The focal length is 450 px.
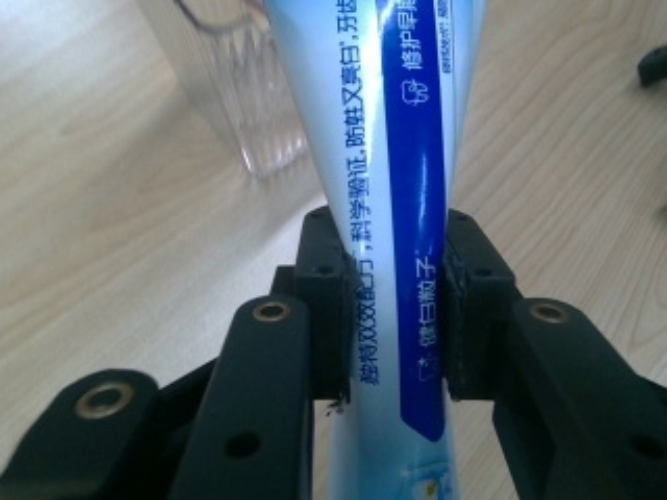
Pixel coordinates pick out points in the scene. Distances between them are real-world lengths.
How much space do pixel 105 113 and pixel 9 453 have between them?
0.169m

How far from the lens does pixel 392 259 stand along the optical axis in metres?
0.088

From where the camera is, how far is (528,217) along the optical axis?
23.6 cm

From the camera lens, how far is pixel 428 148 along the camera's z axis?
0.280 feet

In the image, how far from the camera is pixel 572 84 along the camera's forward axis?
265 millimetres

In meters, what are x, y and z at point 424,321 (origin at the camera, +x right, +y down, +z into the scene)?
(0.018, 0.014, 0.089)

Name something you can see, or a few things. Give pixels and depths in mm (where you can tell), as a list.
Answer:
- toothpaste tube (394,209): 87 mm
- clear plastic box (236,103)

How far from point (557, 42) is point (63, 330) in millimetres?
319

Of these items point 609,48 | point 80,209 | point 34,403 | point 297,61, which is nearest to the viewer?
point 297,61

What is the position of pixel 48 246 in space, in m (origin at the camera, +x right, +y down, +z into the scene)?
(-0.138, -0.001, 0.224)

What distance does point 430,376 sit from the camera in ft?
0.293

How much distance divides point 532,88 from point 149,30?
229mm

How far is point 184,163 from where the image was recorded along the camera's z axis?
24.0 centimetres

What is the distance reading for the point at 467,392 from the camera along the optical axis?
8.5 cm

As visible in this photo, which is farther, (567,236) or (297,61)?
(567,236)

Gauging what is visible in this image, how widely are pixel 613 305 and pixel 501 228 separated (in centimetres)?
6.8

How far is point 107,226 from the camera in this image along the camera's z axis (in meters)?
0.228

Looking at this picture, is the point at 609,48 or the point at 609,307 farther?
the point at 609,48
